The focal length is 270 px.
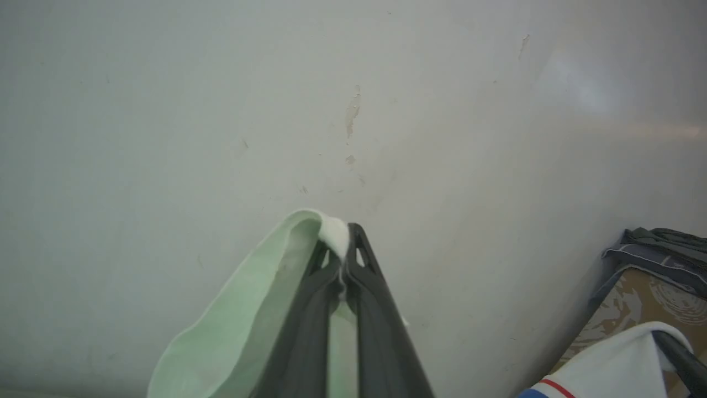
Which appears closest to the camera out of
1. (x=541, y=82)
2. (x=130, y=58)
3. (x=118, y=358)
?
(x=130, y=58)

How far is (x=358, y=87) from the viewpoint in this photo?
46.9 cm

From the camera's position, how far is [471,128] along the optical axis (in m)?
0.556

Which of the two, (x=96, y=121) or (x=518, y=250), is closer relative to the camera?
(x=96, y=121)

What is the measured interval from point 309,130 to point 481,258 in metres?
0.502

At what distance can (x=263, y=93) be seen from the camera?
0.428 metres

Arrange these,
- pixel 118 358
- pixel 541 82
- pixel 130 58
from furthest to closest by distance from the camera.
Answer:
1. pixel 541 82
2. pixel 118 358
3. pixel 130 58

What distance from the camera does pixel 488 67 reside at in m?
0.538

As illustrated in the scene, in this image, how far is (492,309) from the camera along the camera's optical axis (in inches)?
28.08

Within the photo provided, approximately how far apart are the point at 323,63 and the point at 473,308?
0.663 metres

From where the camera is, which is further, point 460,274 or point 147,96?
point 460,274

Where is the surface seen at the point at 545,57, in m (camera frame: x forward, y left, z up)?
(0.577, -0.422, 0.296)

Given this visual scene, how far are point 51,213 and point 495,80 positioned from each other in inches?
31.71

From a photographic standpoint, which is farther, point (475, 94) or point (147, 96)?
point (475, 94)

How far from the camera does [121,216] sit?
0.419m

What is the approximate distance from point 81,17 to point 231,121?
227 millimetres

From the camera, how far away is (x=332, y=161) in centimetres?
48.8

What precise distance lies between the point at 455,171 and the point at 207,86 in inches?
18.70

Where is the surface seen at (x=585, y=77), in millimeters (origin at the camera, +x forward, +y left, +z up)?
(628, -560, 277)

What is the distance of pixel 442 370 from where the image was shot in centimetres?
71.5

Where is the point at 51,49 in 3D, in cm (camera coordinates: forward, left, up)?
(33.7, 39.9, 19.2)

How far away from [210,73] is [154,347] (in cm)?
49.4

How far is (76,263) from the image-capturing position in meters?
0.418
